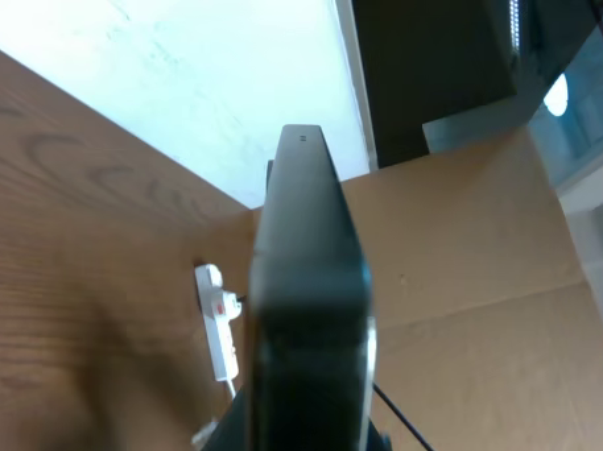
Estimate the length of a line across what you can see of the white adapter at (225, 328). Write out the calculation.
Physical size ≈ 20.2 cm
Edge pixels: (212, 266), (235, 375)
Apparent size = √((235 - 212)² + (375 - 266)²) = 111 px
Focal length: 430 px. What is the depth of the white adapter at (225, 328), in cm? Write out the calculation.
Distance = focal length × physical size / apparent size = 430 × 20.2 / 111 = 78.3 cm
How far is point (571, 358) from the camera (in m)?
0.967
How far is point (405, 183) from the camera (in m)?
1.126
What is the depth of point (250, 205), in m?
1.208
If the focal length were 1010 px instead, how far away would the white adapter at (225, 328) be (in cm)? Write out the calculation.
Distance = focal length × physical size / apparent size = 1010 × 20.2 / 111 = 183.8 cm
